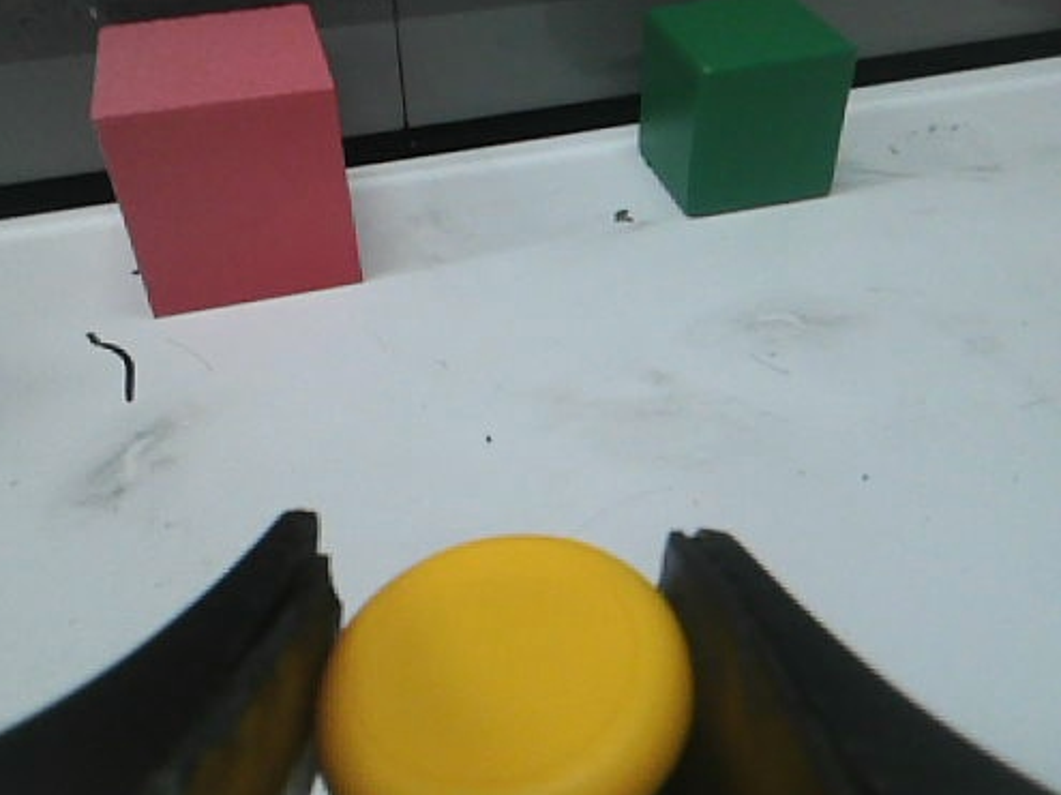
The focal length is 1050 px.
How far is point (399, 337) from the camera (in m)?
0.286
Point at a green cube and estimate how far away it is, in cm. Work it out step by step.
Position in the image: (744, 71)
Edges: (641, 103), (845, 103)
Apparent size = 845 - 641 = 204 px
Actual size: about 6.3 cm
Depth = focal length * actual size / apparent size = 1050 * 6.3 / 204 = 32.4 cm
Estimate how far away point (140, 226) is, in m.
0.277
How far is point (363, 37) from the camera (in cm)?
33.8
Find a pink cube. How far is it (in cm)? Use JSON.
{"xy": [211, 106], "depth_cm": 26.1}
